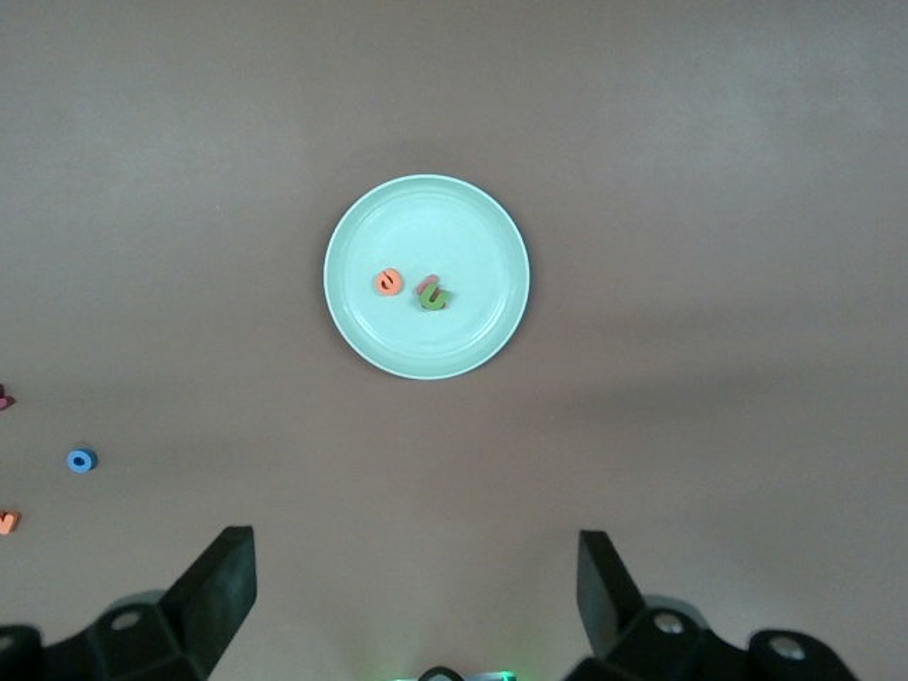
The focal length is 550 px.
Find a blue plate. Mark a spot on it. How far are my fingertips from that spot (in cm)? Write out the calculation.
Where the fingertips would meet: at (421, 542), depth: about 16.4 cm
Blue plate: at (420, 226), depth: about 53.6 cm
Forward = object depth - fingertip depth = 53.6 - 16.4 = 37.2 cm
Right of the fingertips: about -2.5 cm
Down from the fingertips: about -17.3 cm
Distance = sqrt(forward^2 + right^2 + down^2) = sqrt(37.2^2 + (-2.5)^2 + (-17.3)^2) = 41.1 cm
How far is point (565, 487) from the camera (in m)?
0.61
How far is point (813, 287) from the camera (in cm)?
57.1
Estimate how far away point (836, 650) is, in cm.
66.9
